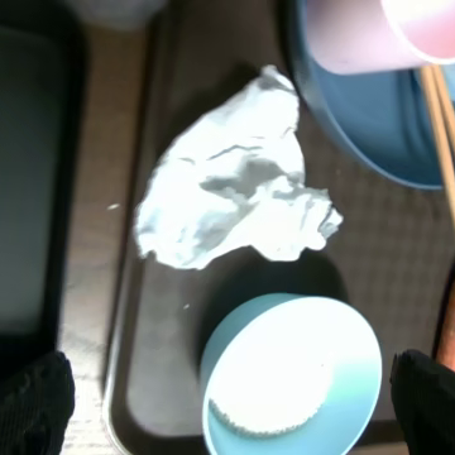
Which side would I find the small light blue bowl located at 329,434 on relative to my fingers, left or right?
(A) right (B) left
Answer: A
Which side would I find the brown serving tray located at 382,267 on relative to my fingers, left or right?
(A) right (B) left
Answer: A
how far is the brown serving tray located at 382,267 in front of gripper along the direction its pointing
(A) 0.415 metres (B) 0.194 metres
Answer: B
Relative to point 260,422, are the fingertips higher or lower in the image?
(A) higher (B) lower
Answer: A
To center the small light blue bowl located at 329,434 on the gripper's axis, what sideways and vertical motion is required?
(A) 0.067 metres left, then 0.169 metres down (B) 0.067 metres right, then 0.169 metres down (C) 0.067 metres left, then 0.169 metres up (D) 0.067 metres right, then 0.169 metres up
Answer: B
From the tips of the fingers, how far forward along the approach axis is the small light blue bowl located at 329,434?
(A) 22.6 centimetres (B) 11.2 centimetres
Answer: B
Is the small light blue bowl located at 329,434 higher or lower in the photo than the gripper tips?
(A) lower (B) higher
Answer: A
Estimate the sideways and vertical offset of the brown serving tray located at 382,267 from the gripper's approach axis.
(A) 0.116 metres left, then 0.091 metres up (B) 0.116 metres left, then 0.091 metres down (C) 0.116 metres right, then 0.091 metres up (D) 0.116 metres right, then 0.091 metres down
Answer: D
